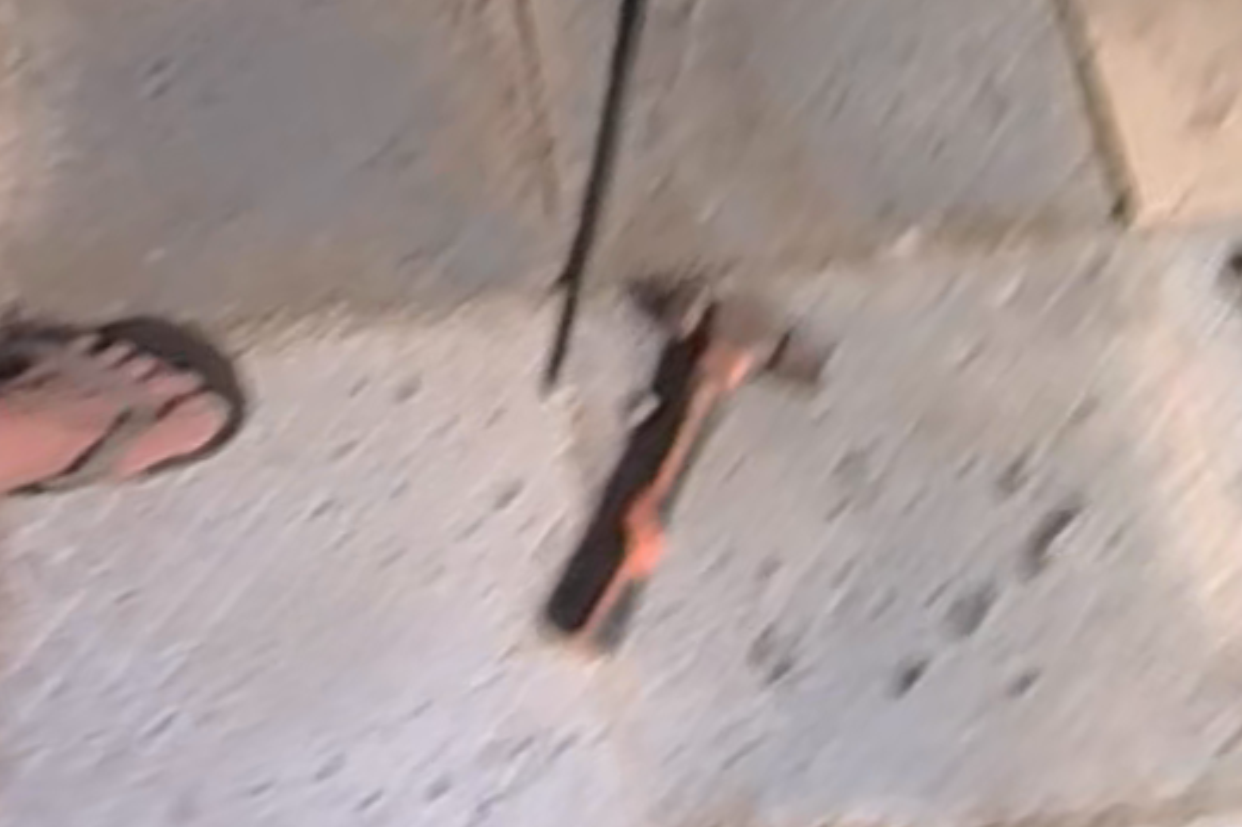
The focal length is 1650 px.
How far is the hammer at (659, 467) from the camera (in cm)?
106.6
